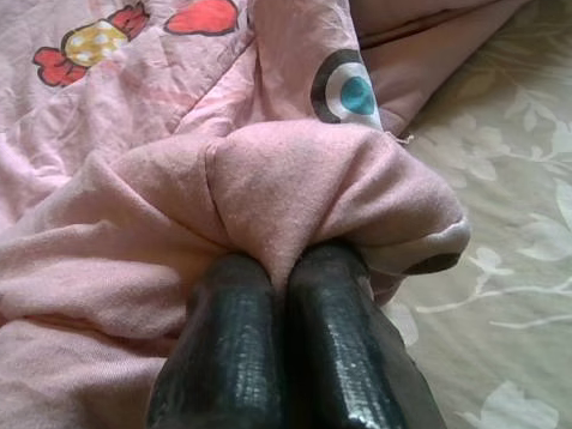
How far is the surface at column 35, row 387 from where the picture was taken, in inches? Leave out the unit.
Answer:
3.7
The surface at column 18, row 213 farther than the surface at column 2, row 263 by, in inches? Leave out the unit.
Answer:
7.3
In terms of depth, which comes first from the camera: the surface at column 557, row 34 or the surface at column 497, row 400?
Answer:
surface at column 497, row 400
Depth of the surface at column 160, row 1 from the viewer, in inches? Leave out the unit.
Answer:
16.6
